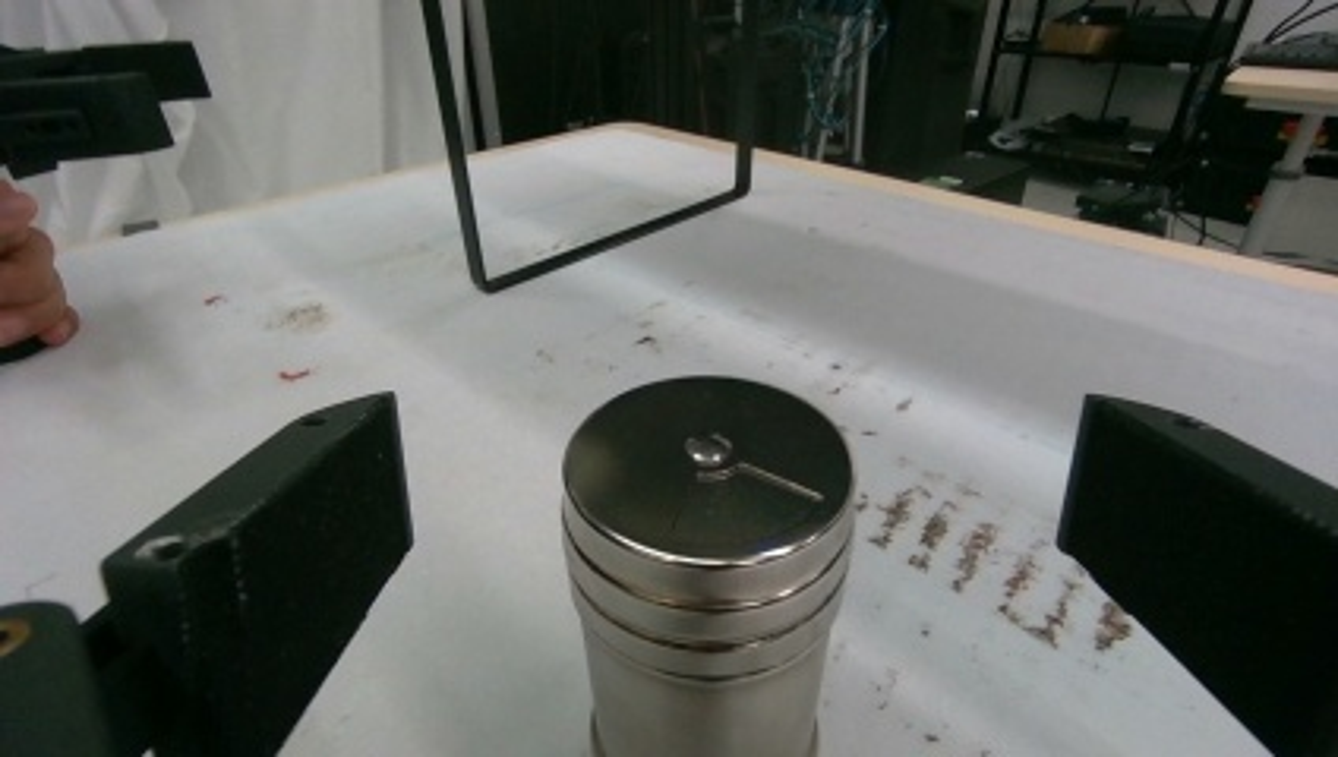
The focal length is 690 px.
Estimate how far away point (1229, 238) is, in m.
1.907
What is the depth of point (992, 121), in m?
2.976
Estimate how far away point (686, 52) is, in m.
1.336
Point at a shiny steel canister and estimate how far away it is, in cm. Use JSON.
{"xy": [708, 518], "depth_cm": 8.4}
